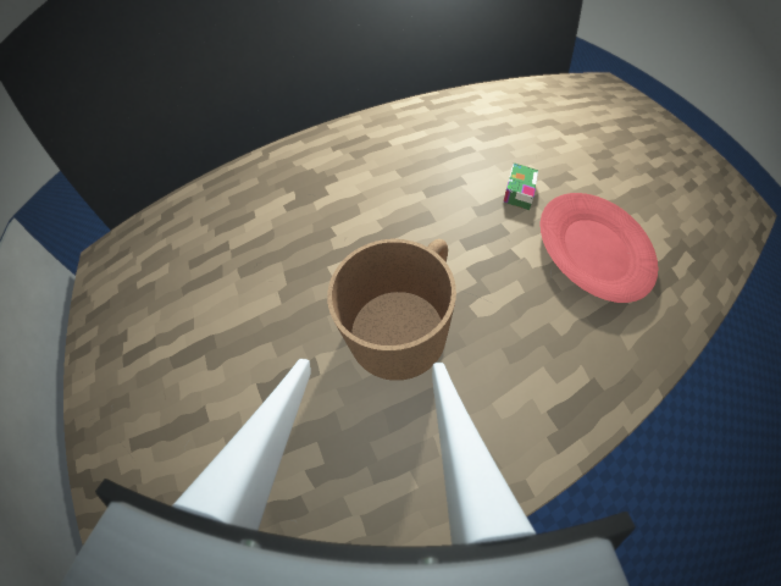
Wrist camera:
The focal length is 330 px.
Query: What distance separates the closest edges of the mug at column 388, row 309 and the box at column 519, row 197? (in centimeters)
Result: 12.6
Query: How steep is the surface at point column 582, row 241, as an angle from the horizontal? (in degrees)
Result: 0
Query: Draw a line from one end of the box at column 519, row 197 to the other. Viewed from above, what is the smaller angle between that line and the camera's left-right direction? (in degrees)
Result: 66
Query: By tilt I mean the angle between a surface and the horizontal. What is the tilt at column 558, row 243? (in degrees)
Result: 23
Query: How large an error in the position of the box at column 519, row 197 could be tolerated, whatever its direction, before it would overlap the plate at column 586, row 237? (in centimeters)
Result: 1.5
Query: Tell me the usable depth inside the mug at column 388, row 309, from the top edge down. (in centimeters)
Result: 6.9
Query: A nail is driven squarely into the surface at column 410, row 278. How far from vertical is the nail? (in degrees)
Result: 89
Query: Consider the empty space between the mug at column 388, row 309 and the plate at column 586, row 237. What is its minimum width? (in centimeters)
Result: 10.5
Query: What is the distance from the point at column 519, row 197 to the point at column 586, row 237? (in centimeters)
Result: 8.7
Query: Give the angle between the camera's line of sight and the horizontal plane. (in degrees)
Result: 59
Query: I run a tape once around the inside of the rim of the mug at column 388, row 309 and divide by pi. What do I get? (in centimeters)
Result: 7.9
